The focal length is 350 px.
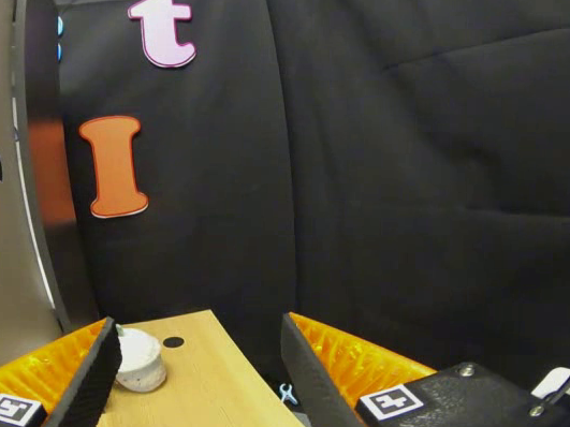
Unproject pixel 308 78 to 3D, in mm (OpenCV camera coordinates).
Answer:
(79, -404, 858)

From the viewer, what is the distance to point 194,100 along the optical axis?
0.809 metres

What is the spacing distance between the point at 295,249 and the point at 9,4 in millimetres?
969

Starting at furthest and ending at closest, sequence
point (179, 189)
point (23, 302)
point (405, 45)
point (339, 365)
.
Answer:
point (179, 189), point (405, 45), point (23, 302), point (339, 365)

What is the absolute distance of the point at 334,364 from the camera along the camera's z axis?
0.111 meters

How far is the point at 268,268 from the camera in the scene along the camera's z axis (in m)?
1.009

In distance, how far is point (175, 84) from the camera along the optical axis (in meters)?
0.778

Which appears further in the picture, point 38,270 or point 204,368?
point 204,368

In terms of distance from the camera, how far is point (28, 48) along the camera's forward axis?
11.31 inches

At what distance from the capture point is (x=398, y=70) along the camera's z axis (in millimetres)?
646

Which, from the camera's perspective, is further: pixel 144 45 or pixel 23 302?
pixel 144 45

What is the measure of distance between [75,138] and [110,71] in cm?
21.4

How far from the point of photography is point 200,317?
0.899 meters

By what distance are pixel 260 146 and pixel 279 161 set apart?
0.075 metres

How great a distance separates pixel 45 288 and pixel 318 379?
0.423 m

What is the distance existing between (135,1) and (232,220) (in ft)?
2.421

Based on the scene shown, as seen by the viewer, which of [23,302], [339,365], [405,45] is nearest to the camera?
[339,365]

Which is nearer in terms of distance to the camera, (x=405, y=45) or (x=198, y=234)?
(x=405, y=45)

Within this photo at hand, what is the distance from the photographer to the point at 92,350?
0.343 ft

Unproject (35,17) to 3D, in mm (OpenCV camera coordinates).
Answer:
(-336, -311, 307)

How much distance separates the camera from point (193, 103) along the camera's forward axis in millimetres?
810

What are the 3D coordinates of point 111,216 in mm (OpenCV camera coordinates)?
(-430, 17, 774)

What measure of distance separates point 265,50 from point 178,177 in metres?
0.469
